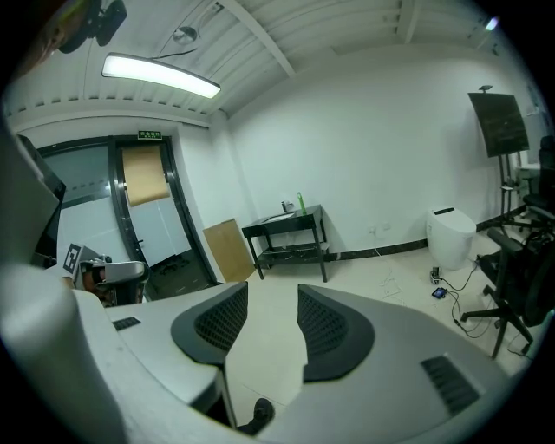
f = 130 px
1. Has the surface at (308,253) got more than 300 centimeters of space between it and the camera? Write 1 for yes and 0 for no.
0
